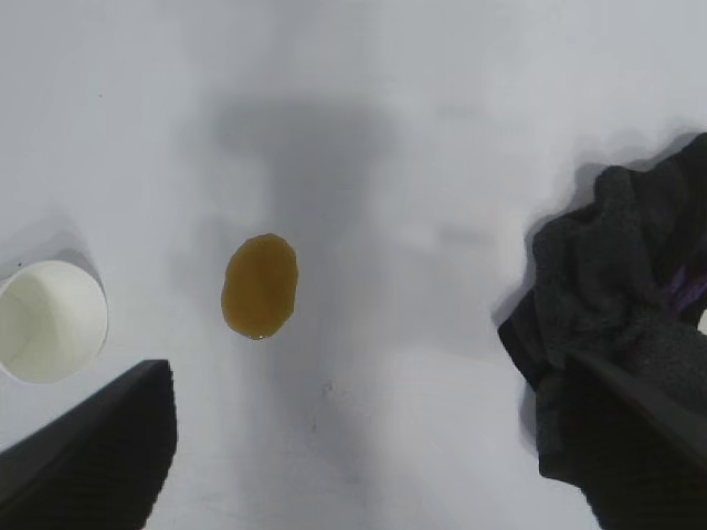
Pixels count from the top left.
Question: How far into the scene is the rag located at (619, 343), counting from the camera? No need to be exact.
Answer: ~212 mm.

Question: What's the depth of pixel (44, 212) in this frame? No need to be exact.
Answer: ~340 mm.

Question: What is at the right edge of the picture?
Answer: It is a crumpled dark cloth.

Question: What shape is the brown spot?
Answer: A rounded, slightly irregular oval.

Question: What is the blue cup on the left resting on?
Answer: The cup on the left is white, not blue, and it rests on a pale flat surface.

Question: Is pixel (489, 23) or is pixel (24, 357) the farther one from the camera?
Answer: Pixel (24, 357).

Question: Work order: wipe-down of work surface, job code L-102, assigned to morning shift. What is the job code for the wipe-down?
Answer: The job code for the wipe-down is L-102.

